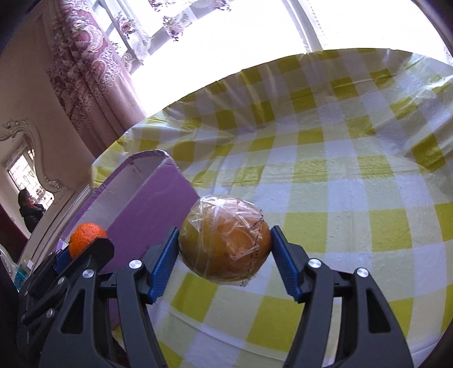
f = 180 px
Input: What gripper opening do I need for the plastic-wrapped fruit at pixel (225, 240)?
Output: 5.7 centimetres wide.
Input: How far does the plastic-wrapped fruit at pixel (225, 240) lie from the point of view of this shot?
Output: 9.5 centimetres from the camera.
